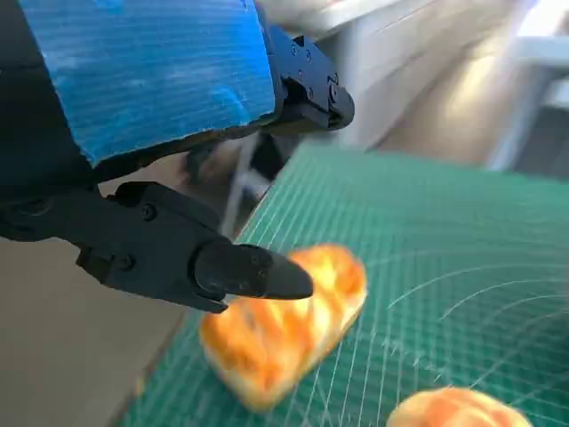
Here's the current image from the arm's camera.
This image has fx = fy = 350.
Query: Find the depth of pixel (205,42). [cm] Number only.
Result: 6
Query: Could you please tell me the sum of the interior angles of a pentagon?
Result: 540 degrees
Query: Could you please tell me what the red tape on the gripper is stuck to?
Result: The tape is actually blue, and it is stuck to the black upper part of the gripper.
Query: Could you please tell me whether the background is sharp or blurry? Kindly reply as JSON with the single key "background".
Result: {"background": "blurry"}
Query: Depth estimate for pixel (356,309), please. [cm] Number only.
Result: 22
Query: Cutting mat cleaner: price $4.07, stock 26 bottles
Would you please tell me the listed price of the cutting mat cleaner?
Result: $4.07
Query: Tell me the distance from the camera to the oblong bread loaf at (285,322). [cm] Number only.
Result: 19
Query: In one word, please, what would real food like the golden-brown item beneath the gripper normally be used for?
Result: Eating
